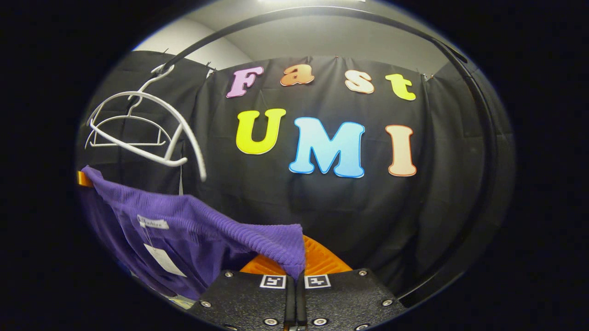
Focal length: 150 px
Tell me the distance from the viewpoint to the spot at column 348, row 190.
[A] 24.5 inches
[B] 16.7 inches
A
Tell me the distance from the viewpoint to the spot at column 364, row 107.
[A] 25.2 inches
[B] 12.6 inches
A
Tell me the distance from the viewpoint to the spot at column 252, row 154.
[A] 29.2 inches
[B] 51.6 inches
A
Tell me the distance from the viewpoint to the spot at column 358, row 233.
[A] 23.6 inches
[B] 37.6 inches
A
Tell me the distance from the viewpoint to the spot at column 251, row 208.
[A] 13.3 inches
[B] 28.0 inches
B
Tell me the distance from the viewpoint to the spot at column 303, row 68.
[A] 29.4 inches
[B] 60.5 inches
A
